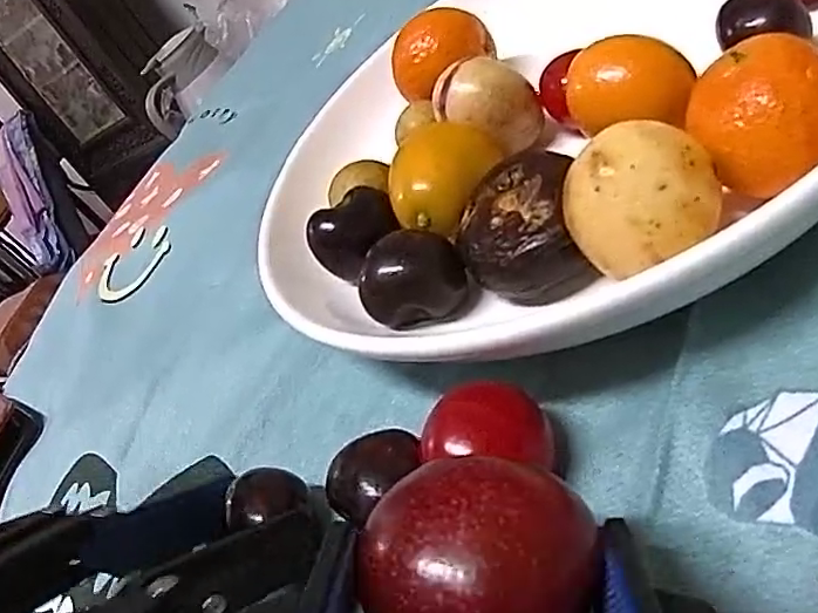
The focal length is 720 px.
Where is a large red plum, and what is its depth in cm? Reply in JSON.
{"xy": [476, 579], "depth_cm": 10.3}
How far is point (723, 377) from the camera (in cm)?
15.8
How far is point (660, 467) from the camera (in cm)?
15.4
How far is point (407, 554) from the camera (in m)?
0.11
